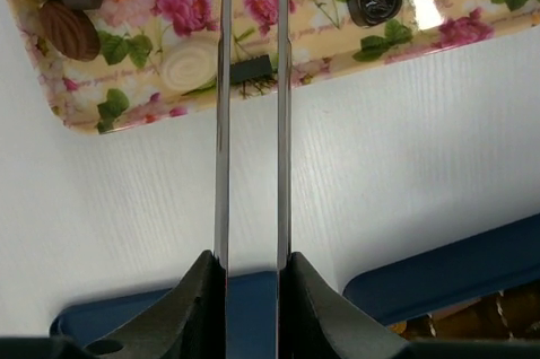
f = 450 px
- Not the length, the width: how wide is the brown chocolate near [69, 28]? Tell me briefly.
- About 2.4 centimetres, judging by the image.
